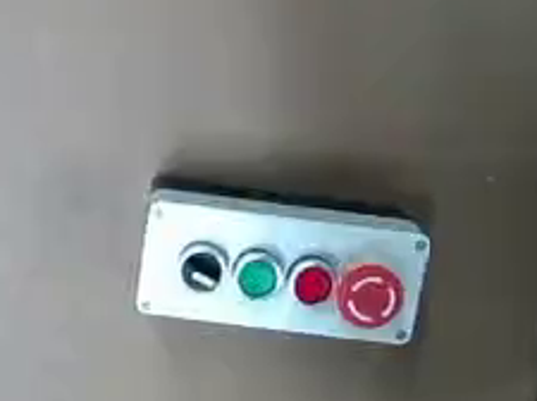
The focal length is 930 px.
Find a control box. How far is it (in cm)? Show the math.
Position in the image: (244, 261)
Edge pixels: (144, 248), (421, 282)
Size in the image = √((421 − 144)² + (282 − 248)²) = 279 px
Physical size ≈ 16.9 cm
Distance from the camera = focal length × physical size / size in the image = 930 × 16.9 / 279 = 56.3 cm
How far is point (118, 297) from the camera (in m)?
0.63
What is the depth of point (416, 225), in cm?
57.1
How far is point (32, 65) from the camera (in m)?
0.60
